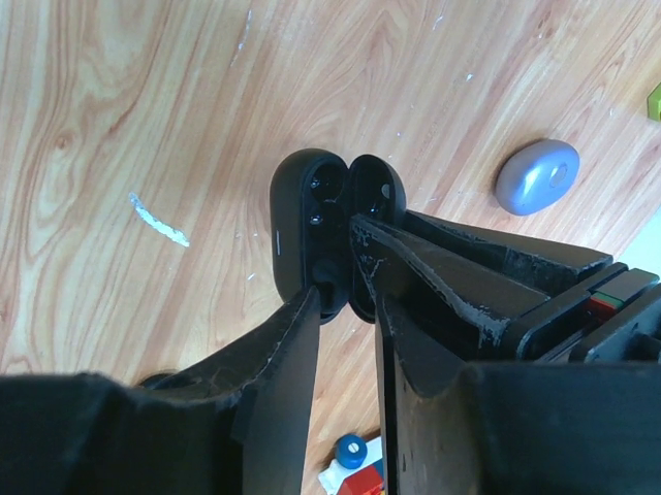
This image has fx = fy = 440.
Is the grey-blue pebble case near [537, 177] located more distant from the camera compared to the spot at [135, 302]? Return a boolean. True
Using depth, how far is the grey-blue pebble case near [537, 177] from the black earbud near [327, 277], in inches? Roughly 6.8 inches.
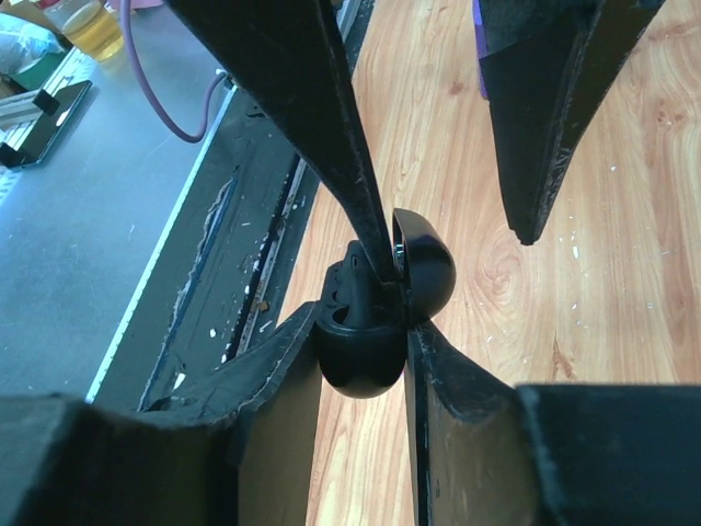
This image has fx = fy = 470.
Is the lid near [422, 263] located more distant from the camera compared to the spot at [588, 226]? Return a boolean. False
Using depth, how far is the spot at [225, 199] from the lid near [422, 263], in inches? Roughly 14.8 inches.
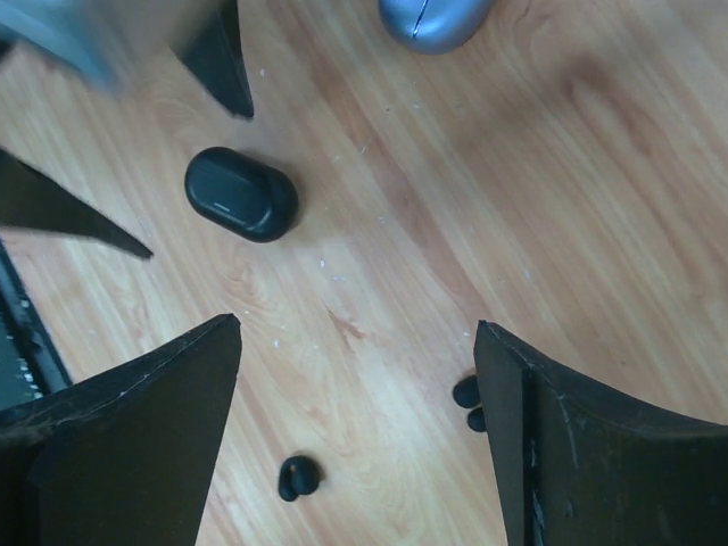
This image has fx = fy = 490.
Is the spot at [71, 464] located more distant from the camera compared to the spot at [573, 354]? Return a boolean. False
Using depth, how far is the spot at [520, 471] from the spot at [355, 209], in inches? Roughly 6.7 inches.
